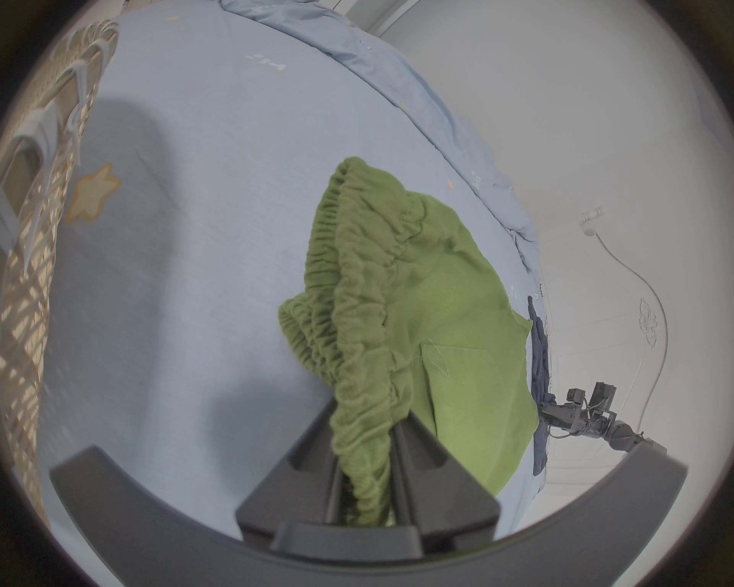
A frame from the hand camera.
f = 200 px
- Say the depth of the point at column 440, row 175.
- around 298 mm
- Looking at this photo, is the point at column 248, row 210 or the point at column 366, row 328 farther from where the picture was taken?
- the point at column 248, row 210
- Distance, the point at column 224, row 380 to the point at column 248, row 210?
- around 87 mm
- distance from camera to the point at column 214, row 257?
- around 79 mm
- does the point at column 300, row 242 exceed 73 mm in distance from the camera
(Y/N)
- Y
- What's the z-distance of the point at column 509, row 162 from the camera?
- around 1104 mm
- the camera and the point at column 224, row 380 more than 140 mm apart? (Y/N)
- N
